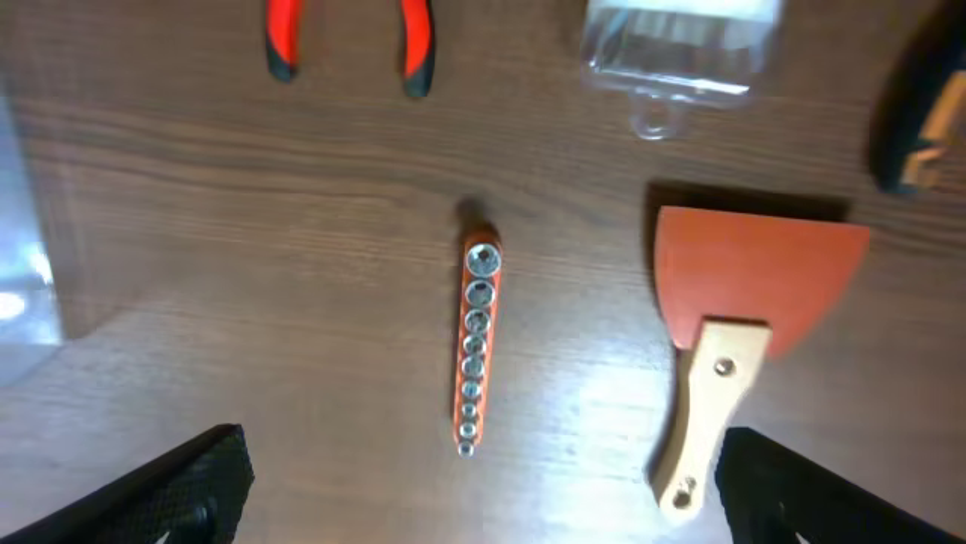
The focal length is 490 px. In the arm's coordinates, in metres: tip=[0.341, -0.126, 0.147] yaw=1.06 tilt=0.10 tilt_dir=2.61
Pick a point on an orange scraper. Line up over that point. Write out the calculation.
Orange scraper: at (752, 271)
Where the gripper would land: (479, 250)
Error right in the picture ≈ 0.129 m
Error up in the picture ≈ -0.011 m
Picture right, in the arm's axes = (cos(yaw), sin(yaw)) = (cos(1.06), sin(1.06)) = (0.489, 0.872)
Picture up, in the arm's axes = (-sin(yaw), cos(yaw)) = (-0.872, 0.489)
Move = error right × picture right + error up × picture up = 0.129 × (0.489, 0.872) + (-0.011) × (-0.872, 0.489) = (0.073, 0.107) m
Goal = tip + move = (0.341, -0.126) + (0.073, 0.107) = (0.414, -0.019) m
Length of the move = √(0.073² + 0.107²) = 0.130 m
Lined up already (within 0.02 m)? 0.130 ≥ 0.02, so no
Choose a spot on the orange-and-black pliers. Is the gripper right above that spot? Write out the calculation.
Orange-and-black pliers: at (283, 40)
Where the gripper would land: (479, 250)
Error right in the picture ≈ -0.082 m
Error up in the picture ≈ 0.089 m
Picture right, in the arm's axes = (cos(yaw), sin(yaw)) = (cos(1.06), sin(1.06)) = (0.489, 0.872)
Picture up, in the arm's axes = (-sin(yaw), cos(yaw)) = (-0.872, 0.489)
Move = error right × picture right + error up × picture up = -0.082 × (0.489, 0.872) + 0.089 × (-0.872, 0.489) = (-0.118, -0.028) m
Goal = tip + move = (0.341, -0.126) + (-0.118, -0.028) = (0.223, -0.154) m
Length of the move = √((-0.118)² + (-0.028)²) = 0.121 m
Lined up (within 0.02 m)? 0.121 ≥ 0.02, so no
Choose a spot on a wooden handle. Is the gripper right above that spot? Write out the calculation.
Wooden handle: at (722, 363)
Where the gripper would land: (479, 250)
Error right in the picture ≈ 0.123 m
Error up in the picture ≈ -0.060 m
Picture right, in the arm's axes = (cos(yaw), sin(yaw)) = (cos(1.06), sin(1.06)) = (0.489, 0.872)
Picture up, in the arm's axes = (-sin(yaw), cos(yaw)) = (-0.872, 0.489)
Move = error right × picture right + error up × picture up = 0.123 × (0.489, 0.872) + (-0.060) × (-0.872, 0.489) = (0.112, 0.078) m
Goal = tip + move = (0.341, -0.126) + (0.112, 0.078) = (0.453, -0.048) m
Length of the move = √(0.112² + 0.078²) = 0.136 m
Lined up (within 0.02 m)? 0.136 ≥ 0.02, so no
